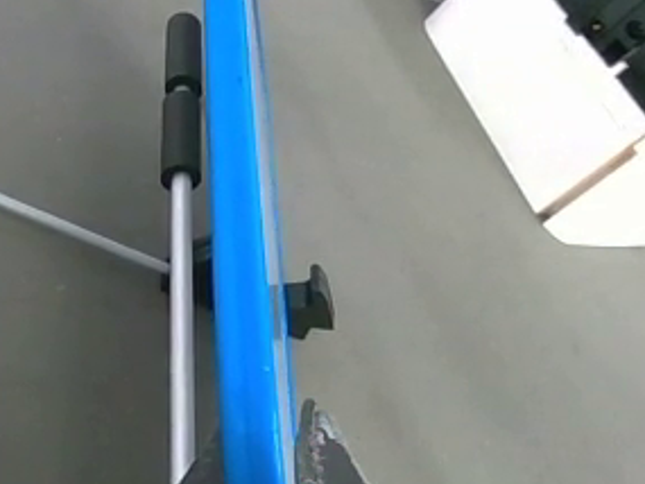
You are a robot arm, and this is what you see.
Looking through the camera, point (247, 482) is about 104 millimeters away.
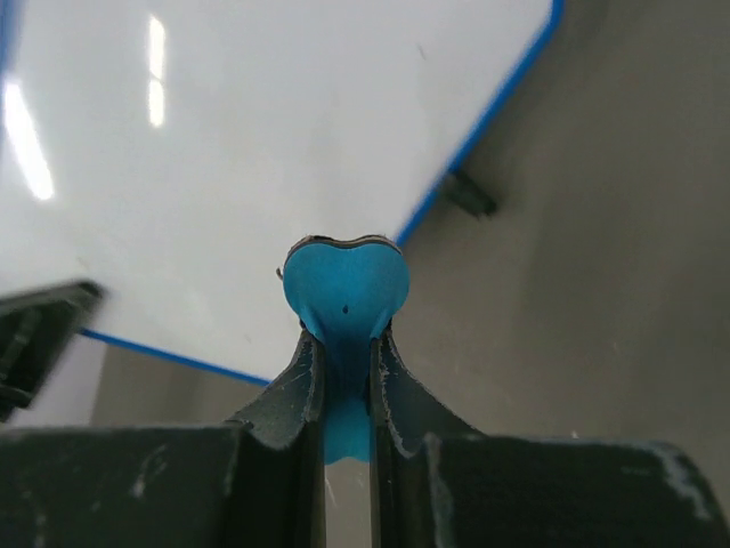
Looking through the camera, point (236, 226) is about 256 millimeters away.
